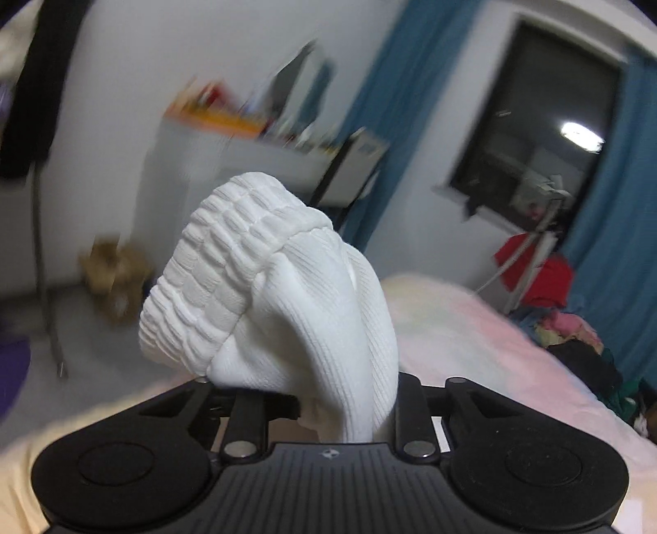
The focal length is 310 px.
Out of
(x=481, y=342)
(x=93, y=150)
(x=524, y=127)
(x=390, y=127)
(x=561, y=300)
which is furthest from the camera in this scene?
(x=390, y=127)

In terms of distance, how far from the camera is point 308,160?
4.413 feet

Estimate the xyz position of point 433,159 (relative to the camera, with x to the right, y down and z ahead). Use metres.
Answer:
(0.655, -0.843, 1.881)

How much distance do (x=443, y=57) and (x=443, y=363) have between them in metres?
2.167

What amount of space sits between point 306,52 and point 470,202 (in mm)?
1396

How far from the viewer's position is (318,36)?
145.6 centimetres

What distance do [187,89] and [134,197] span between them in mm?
566

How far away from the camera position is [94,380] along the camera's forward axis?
0.813 meters

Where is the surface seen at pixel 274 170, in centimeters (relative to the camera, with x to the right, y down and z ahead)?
(-25.8, -48.4, 122.2)

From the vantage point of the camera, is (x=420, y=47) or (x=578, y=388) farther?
(x=420, y=47)

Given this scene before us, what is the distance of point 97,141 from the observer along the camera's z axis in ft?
2.907

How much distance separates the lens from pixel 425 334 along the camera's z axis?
0.445 meters

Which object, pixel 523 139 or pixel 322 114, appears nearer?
pixel 523 139

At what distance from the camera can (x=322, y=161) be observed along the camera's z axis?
55.99 inches

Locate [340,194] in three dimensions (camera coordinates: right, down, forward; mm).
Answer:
(21, -449, 1474)

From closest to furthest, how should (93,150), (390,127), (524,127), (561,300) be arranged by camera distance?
(93,150) → (561,300) → (524,127) → (390,127)

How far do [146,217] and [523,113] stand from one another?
2.232 m

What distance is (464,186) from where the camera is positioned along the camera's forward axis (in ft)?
5.975

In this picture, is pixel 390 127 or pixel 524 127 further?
pixel 390 127

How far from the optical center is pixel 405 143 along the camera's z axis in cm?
190.2

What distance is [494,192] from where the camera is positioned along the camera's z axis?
1745mm

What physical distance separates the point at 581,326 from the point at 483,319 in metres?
1.127

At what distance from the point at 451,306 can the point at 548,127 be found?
181.7cm
